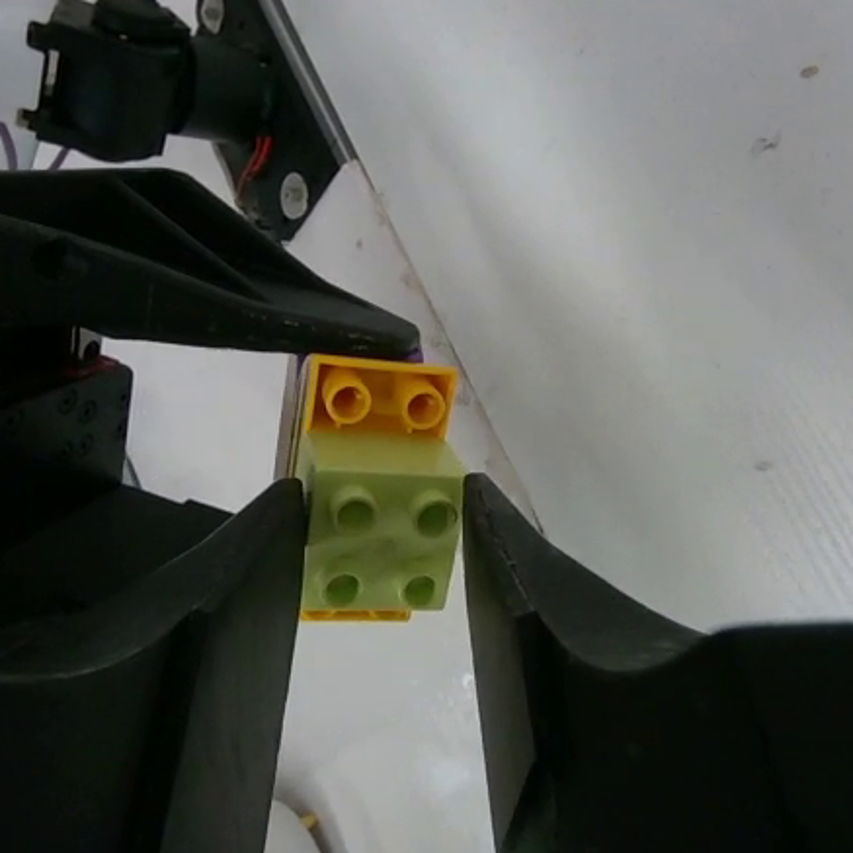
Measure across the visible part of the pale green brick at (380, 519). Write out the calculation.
True size ≈ 3.4 cm
Edge pixels: (380, 436), (380, 608)
Apparent size = 608 − 436 = 172 px
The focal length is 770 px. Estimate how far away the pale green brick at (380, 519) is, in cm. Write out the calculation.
Depth = focal length × true size ÷ apparent size = 770 × 3.4 ÷ 172 = 15.2 cm
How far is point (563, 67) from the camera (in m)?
0.340
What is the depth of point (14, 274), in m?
0.141
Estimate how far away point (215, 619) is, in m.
0.083
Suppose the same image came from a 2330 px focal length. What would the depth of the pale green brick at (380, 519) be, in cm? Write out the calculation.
Depth = focal length × true size ÷ apparent size = 2330 × 3.4 ÷ 172 = 46.1 cm
